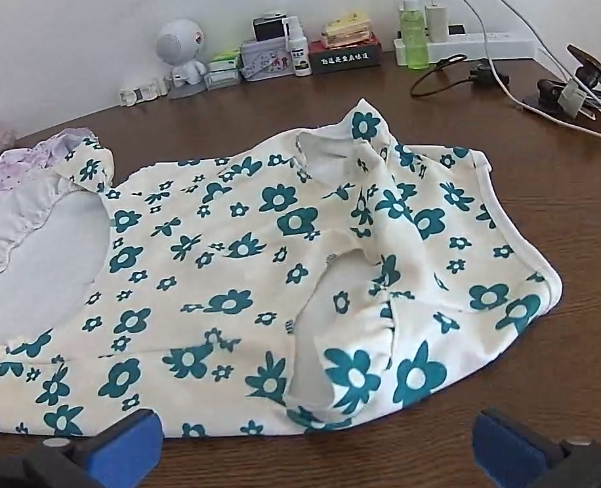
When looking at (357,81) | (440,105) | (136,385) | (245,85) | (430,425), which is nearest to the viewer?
(430,425)

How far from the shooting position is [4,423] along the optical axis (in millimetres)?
253

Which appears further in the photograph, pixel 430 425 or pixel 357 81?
pixel 357 81

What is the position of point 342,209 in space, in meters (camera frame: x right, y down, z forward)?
(0.031, -0.026, 0.366)

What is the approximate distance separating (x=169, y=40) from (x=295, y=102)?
0.909 feet

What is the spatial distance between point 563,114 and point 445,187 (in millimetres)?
210

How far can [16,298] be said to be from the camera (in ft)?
1.23

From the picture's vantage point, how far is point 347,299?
0.895ft

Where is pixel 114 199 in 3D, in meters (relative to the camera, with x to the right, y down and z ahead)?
(-0.179, -0.046, 0.450)

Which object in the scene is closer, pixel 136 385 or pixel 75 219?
pixel 136 385

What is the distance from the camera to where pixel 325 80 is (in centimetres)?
68.8

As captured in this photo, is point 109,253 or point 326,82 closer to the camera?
point 109,253

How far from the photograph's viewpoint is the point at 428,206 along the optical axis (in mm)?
347

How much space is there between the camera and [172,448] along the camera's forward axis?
232mm

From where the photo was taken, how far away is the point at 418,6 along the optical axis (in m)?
0.62

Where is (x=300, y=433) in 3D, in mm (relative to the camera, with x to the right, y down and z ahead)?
(-1, 90, 223)

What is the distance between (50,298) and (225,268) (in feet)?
0.51

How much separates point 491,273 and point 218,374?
0.17m

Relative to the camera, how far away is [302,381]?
0.22 metres

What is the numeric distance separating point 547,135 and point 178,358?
39.5 cm

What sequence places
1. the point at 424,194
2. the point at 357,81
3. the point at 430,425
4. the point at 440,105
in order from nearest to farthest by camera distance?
the point at 430,425, the point at 424,194, the point at 440,105, the point at 357,81

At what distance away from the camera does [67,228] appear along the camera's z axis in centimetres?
45.0

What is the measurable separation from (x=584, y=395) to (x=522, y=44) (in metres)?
0.61
